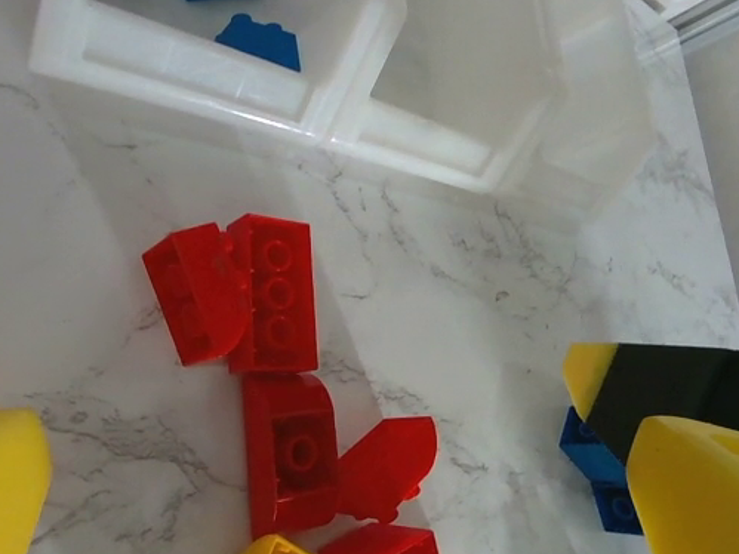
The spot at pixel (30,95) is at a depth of two hundred nine millimetres.
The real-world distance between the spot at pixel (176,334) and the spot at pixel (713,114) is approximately seven hundred sixty-one millimetres.
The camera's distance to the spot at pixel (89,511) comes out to one hundred ninety-three millimetres.
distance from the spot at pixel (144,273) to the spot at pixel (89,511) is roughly eighty-seven millimetres
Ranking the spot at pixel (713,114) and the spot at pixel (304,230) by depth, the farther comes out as the spot at pixel (713,114).
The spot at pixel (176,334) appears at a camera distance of two hundred twenty-two millimetres.
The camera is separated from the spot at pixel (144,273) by two hundred twenty-three millimetres.
